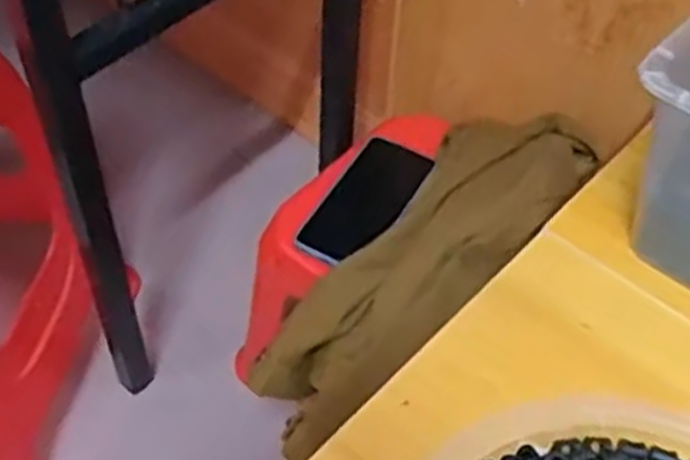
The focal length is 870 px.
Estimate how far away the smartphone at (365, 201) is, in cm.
86.1
